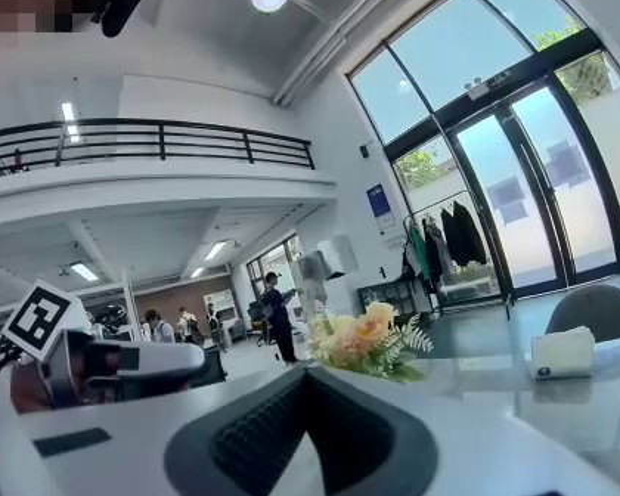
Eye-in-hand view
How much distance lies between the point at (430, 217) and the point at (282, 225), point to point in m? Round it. roughly 3.4 meters
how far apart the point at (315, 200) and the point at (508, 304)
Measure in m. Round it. Roughly 3.3 meters in a straight line.
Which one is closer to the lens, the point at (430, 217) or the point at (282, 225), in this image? The point at (430, 217) sits closer.
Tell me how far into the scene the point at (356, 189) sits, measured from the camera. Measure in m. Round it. 3.7 meters or so.
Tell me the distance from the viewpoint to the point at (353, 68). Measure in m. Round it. Approximately 3.6 meters.
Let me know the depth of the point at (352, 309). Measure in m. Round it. The camera is 3.5 meters from the point at (352, 309).
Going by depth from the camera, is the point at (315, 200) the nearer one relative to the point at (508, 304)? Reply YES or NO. NO.
